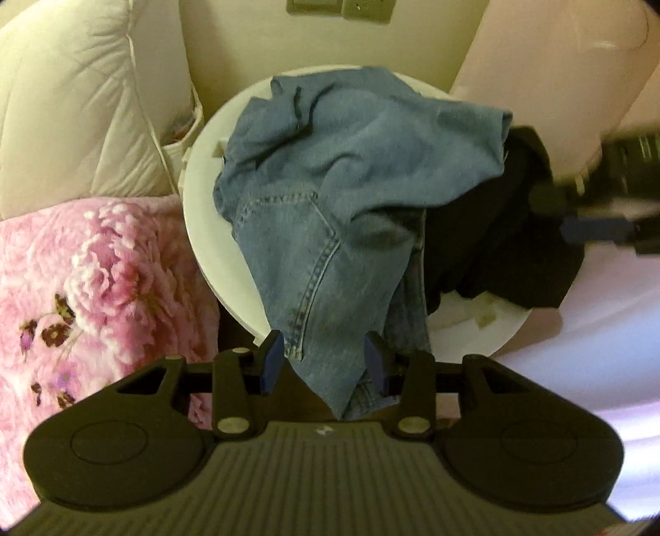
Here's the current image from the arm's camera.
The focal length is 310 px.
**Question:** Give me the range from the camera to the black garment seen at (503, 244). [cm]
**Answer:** Maybe 26.1 cm.

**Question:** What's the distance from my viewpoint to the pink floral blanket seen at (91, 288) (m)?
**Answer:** The camera is 0.276 m from the pink floral blanket seen at (91, 288).

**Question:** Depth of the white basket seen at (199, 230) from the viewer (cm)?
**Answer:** Its depth is about 30.3 cm.

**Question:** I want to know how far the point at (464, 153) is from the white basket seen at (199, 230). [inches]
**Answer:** I'd say 10.9 in.

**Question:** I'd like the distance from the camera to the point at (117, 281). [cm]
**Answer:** I'd say 29.0 cm.

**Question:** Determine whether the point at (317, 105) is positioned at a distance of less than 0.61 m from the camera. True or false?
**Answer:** True

